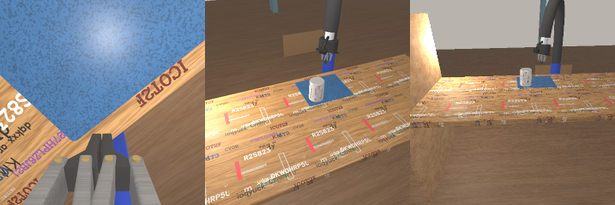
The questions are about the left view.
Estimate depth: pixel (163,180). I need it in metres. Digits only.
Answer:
1.004
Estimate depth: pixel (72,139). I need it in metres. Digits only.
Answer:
0.220
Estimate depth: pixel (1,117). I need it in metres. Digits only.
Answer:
0.215
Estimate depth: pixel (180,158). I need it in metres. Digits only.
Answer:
0.943
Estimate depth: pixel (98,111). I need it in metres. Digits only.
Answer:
0.204
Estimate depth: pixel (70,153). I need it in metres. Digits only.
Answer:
0.229
